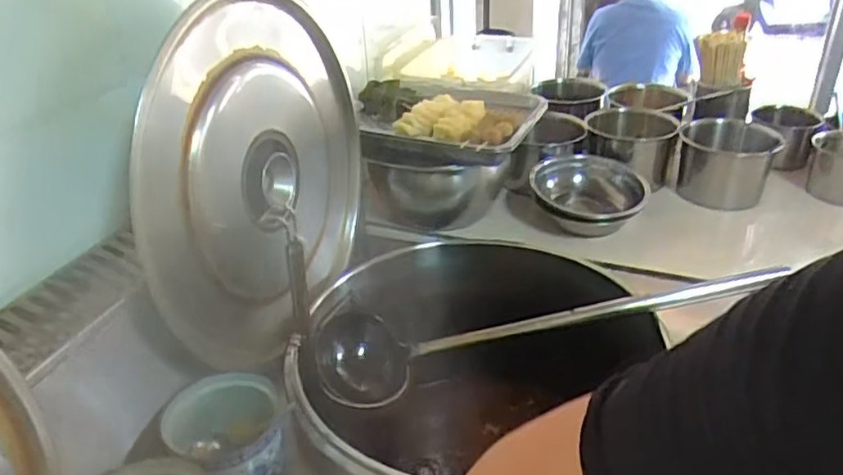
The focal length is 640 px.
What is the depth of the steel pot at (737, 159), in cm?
130.6
